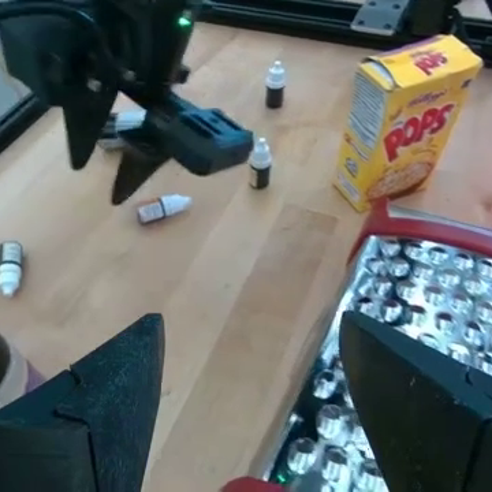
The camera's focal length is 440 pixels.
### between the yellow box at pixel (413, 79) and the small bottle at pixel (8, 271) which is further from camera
It's the small bottle.

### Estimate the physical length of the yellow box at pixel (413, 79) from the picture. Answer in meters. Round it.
It comes to about 0.13 m.

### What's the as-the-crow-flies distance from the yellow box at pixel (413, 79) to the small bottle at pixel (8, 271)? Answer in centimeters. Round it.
My estimate is 32 cm.

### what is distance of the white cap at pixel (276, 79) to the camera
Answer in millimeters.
Close to 456 mm.

